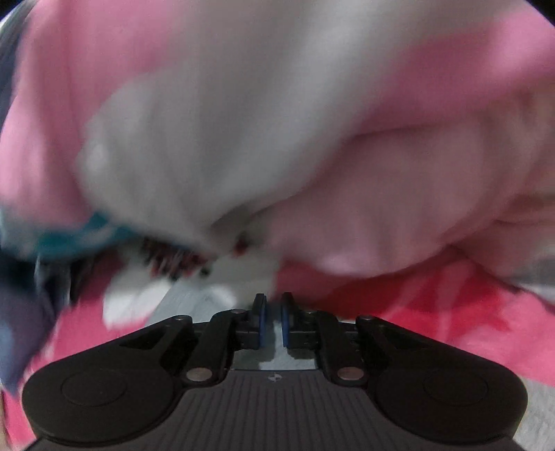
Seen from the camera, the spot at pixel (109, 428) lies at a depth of 3 cm.
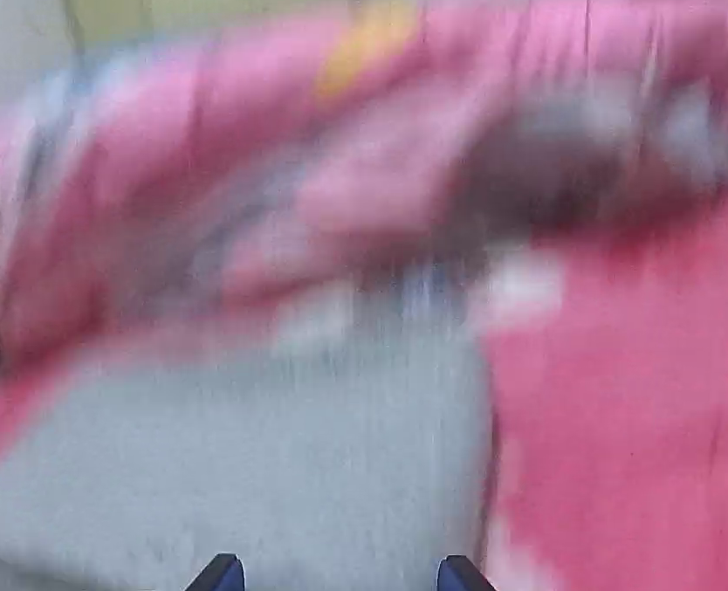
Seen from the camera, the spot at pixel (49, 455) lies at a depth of 23 cm.
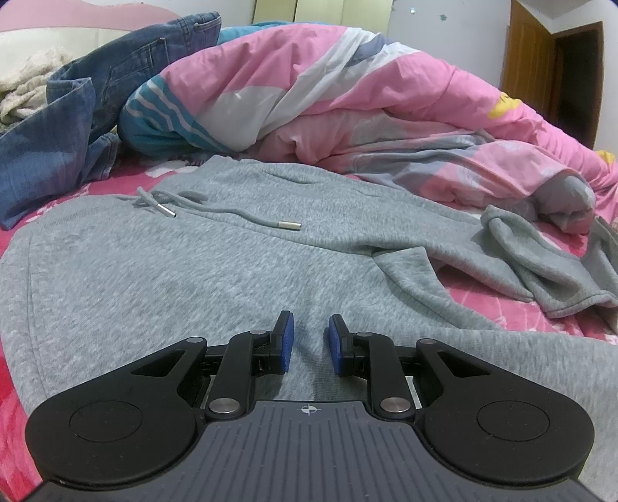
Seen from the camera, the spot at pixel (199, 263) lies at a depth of 18 cm.
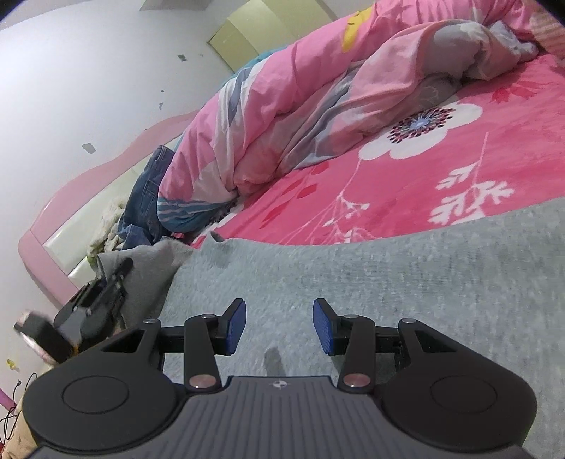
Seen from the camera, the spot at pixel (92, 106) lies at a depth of 112 cm.
